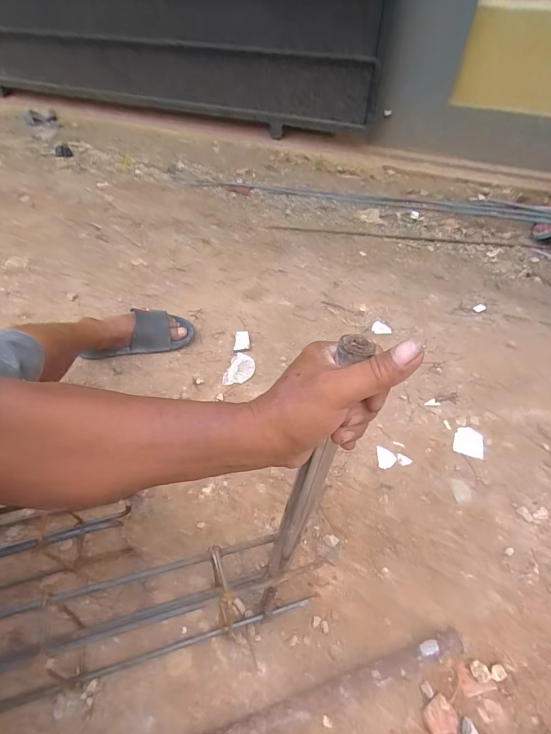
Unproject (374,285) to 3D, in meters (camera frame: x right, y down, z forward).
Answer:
(0.263, -0.215, 0.982)

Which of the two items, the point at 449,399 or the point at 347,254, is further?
the point at 347,254

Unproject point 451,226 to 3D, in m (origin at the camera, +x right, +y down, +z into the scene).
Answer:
(0.571, -0.455, 1.206)

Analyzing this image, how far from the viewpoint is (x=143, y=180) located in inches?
58.79

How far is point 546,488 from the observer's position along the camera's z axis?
0.614 metres

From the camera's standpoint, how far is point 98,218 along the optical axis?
126.7 centimetres

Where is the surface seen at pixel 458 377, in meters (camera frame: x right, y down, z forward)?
(0.387, 0.023, 0.783)

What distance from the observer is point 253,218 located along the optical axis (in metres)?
1.240

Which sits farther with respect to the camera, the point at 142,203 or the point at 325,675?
the point at 142,203

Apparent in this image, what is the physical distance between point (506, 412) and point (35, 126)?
8.939 feet

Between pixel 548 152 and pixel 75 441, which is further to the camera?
pixel 548 152

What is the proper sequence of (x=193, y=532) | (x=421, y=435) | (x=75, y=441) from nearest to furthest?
(x=75, y=441), (x=193, y=532), (x=421, y=435)

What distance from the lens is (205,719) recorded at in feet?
1.361

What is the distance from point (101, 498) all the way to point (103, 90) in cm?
226.3

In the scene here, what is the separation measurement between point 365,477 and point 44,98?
2660 mm

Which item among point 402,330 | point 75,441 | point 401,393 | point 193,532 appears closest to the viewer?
point 75,441

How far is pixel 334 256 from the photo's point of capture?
3.565 ft

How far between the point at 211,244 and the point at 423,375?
2.399 ft

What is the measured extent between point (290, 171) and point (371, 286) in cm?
78.7

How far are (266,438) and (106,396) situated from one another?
0.394 feet

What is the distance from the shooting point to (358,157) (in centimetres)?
146.1

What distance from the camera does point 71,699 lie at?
42.6 cm

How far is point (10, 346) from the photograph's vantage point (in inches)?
18.93
